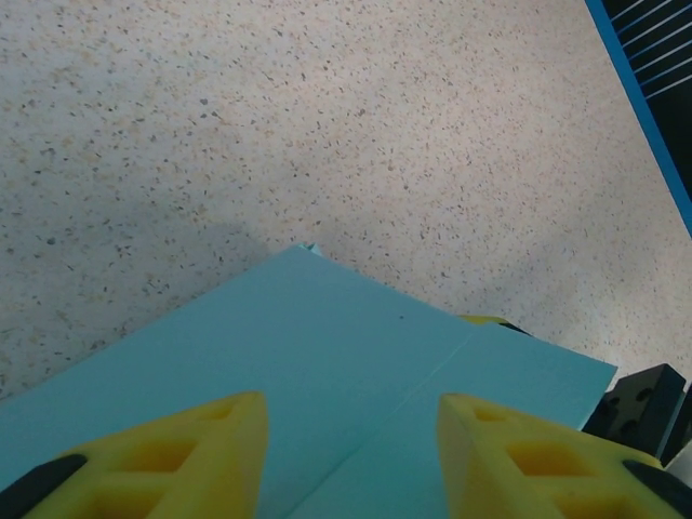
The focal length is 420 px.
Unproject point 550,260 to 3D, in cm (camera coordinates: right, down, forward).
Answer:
(17.9, 0.1, 36.6)

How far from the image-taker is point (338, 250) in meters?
0.265

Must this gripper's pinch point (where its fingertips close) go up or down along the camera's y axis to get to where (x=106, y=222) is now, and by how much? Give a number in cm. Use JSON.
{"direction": "up", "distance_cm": 5.2}

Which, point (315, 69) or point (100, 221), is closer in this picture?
point (100, 221)

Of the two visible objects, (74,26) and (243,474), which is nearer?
(243,474)

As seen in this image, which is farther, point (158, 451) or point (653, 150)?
point (653, 150)

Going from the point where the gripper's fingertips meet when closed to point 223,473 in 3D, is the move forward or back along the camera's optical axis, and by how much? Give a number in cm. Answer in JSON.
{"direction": "back", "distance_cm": 2.8}

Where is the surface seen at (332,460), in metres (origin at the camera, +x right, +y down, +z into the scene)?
(-0.003, 0.052, 0.108)

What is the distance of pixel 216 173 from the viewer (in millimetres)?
237

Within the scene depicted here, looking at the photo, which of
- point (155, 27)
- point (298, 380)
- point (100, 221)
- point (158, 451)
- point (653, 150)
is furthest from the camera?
point (653, 150)

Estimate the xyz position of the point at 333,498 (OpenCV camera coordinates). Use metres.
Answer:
(-0.003, 0.057, 0.100)

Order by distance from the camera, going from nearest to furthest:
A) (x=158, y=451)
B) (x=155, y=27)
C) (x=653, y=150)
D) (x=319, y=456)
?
(x=158, y=451) → (x=319, y=456) → (x=155, y=27) → (x=653, y=150)

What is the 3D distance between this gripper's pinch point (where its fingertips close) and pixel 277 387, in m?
0.044

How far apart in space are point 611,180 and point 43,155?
494 millimetres

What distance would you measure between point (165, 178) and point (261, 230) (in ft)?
0.188

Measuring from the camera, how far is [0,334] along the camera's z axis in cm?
17.6

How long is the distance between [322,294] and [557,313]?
265 millimetres

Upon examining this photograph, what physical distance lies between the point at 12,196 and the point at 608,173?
0.505 metres

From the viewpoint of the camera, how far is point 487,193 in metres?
0.344

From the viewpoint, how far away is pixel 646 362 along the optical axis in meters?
0.405

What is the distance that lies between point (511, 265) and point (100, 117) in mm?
300

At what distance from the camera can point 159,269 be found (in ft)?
0.696

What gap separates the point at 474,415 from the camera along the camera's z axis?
77 millimetres

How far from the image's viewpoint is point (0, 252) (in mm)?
182

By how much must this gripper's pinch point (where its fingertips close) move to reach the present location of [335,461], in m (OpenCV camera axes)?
(-0.004, 0.018, 0.015)

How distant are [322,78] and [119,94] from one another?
0.422 feet

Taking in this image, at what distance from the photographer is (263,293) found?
0.587 feet
